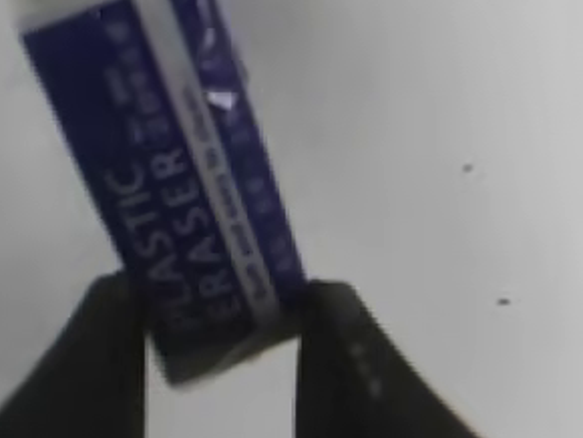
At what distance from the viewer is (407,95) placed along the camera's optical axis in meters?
0.192

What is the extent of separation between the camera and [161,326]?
110 millimetres

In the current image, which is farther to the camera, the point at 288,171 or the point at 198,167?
the point at 288,171

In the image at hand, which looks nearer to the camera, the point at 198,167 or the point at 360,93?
the point at 198,167

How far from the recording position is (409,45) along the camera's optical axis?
188 millimetres

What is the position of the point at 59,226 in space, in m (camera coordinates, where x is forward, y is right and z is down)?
(0.180, -0.042, 0.001)

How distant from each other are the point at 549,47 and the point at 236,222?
0.366 ft

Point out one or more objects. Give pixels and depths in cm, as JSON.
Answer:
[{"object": "eraser", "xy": [169, 207], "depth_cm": 10.4}]

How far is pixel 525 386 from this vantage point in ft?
0.746

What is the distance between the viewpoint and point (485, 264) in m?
0.212

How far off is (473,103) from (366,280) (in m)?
0.041

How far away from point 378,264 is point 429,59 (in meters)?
0.043

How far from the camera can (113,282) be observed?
116 millimetres

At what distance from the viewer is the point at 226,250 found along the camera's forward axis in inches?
4.26

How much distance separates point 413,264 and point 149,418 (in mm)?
61

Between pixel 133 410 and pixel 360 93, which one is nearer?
pixel 133 410

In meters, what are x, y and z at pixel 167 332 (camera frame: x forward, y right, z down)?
(0.111, -0.014, 0.012)

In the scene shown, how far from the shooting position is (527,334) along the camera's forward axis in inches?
8.75
